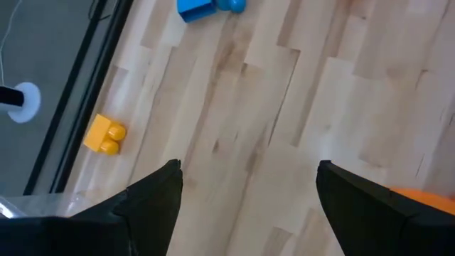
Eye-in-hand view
(1) How wide is the orange block @ (106,132) from the gripper's point of view?
Solution: Around 52 mm.
(2) What is the distance between the orange block @ (106,132) and the blue block @ (201,11), measured point to point?
Solution: Around 280 mm.
